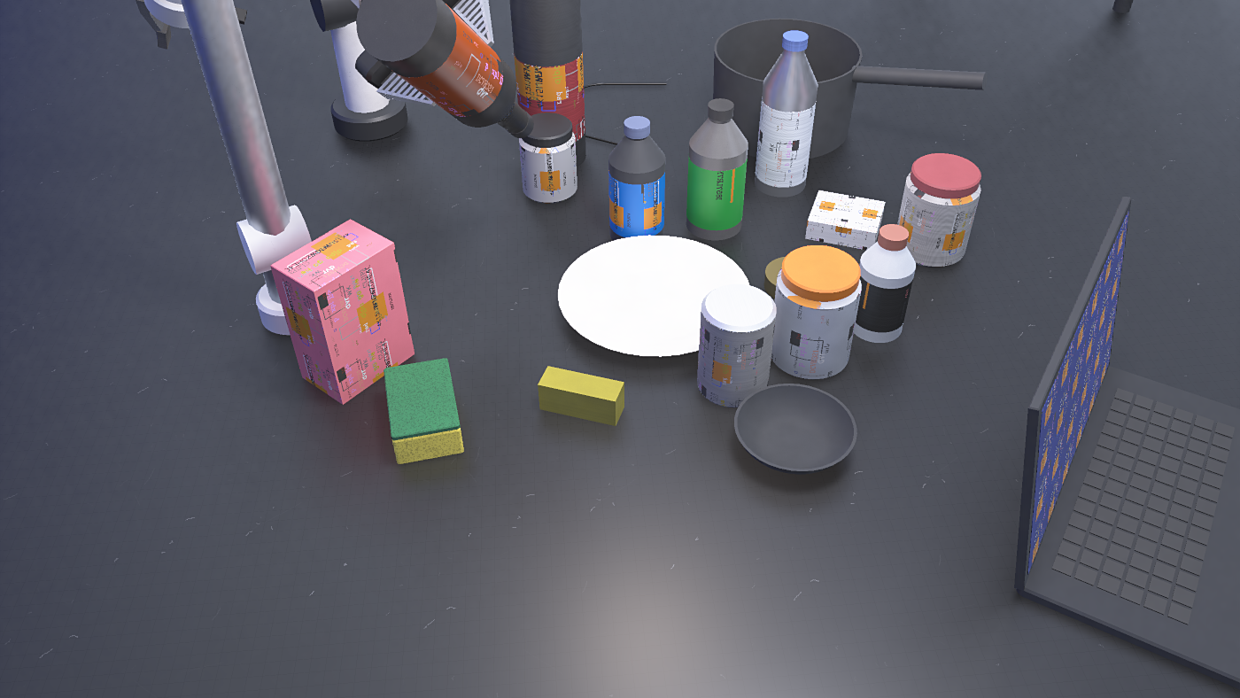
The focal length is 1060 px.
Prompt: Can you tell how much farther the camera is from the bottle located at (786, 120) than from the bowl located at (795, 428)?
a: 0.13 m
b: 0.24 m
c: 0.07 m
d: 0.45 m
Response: b

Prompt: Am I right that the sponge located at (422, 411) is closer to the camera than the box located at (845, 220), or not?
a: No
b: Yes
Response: b

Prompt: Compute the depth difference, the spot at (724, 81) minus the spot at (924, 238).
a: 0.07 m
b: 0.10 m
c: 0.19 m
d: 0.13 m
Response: c

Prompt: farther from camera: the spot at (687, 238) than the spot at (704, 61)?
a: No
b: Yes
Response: a

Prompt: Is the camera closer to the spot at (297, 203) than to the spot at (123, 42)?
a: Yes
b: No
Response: a

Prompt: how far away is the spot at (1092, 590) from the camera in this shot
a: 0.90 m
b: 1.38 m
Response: a

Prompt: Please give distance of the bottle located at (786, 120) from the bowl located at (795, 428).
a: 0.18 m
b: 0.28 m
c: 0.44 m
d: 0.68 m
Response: c

